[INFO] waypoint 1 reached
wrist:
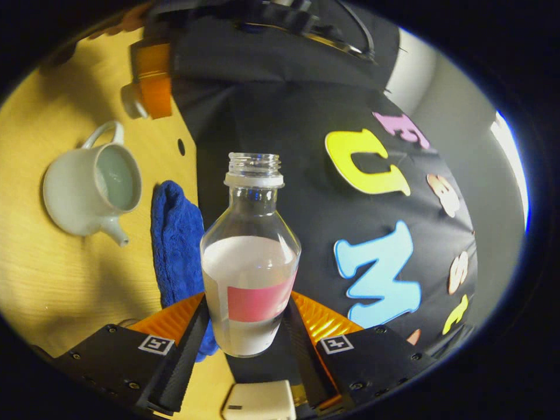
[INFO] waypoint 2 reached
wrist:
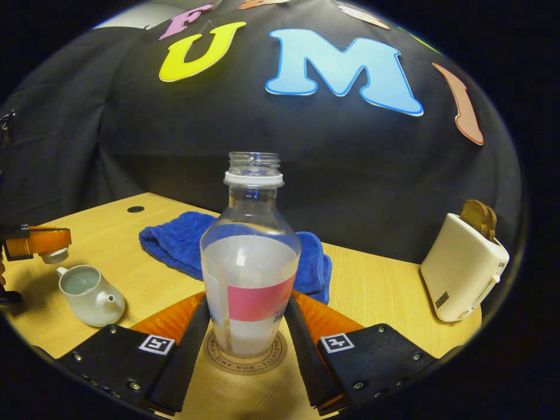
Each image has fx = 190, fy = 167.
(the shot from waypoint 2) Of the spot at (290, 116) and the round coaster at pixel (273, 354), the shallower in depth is the round coaster at pixel (273, 354).
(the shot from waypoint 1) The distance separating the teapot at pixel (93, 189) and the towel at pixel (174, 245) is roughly 7.3 in.
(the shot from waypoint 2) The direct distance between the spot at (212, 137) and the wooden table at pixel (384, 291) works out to 20.5 in.
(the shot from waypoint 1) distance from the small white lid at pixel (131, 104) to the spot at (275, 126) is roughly 22.5 in
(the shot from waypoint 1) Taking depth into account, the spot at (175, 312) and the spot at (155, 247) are 7.0 in apart.
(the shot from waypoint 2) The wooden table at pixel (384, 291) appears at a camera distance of 10.0 in.
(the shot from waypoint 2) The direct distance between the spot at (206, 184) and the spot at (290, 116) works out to 11.5 in.
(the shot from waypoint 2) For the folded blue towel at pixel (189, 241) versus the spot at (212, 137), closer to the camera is the folded blue towel at pixel (189, 241).
